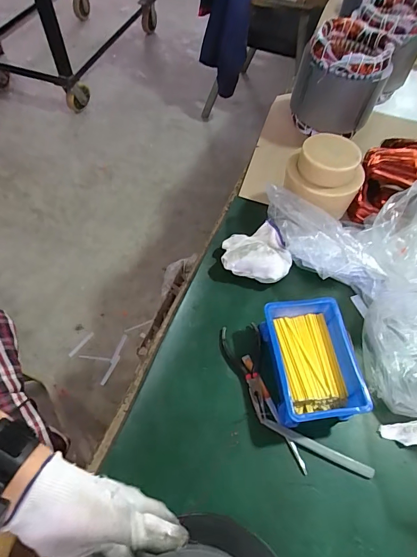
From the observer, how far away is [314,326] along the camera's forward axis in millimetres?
494

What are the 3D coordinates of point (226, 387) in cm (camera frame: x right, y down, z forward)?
(2.2, 13.7, 46.5)

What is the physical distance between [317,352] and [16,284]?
54.69 inches

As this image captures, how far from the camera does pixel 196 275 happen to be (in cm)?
56.2

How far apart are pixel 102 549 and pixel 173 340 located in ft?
0.782

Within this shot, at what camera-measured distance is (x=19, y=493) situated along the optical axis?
10.46 inches

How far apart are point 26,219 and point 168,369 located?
4.996ft

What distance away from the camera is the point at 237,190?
2.249 feet

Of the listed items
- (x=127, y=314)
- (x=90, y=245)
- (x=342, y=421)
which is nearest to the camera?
(x=342, y=421)

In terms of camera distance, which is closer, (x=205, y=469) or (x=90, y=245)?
(x=205, y=469)

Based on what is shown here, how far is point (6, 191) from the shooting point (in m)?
1.799

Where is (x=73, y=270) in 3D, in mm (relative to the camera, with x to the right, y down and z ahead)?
(-561, -34, 1527)

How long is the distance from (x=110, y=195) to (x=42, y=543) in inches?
64.44

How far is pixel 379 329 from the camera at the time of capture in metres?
0.494

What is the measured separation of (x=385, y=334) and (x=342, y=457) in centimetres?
17.4

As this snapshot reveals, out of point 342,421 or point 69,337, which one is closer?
point 342,421

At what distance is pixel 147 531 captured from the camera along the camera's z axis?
273mm

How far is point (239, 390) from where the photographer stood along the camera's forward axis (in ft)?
1.520

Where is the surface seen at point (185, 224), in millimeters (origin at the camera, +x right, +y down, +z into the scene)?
(-103, -246, 1683)

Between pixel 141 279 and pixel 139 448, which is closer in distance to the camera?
pixel 139 448

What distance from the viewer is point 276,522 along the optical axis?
1.302 ft

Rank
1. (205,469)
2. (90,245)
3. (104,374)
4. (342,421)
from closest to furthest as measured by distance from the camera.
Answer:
(205,469), (342,421), (104,374), (90,245)

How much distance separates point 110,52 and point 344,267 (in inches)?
101.13
